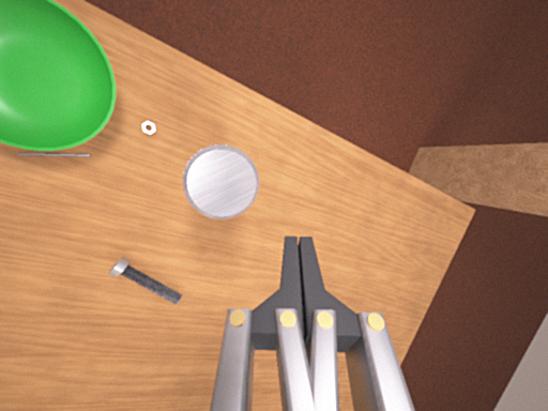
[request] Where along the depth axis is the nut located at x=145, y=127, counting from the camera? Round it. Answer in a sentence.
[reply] The distance from the camera to the nut located at x=145, y=127 comes out to 10 in.
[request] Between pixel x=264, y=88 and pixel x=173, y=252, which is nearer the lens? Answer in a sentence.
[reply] Of the two, pixel x=173, y=252 and pixel x=264, y=88, the one nearest the camera is pixel x=173, y=252.
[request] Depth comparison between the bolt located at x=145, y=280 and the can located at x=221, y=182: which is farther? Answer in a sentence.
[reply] Of the bolt located at x=145, y=280 and the can located at x=221, y=182, the one with the larger depth is the bolt.
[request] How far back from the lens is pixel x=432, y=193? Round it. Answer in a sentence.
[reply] Relative to the camera, pixel x=432, y=193 sits at a depth of 17 in.
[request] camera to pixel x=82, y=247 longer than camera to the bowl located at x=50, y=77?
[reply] Yes.
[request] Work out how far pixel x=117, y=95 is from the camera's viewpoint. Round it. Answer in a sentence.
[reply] The camera depth at pixel x=117, y=95 is 10 in.
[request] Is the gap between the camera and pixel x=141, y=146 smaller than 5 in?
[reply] No.
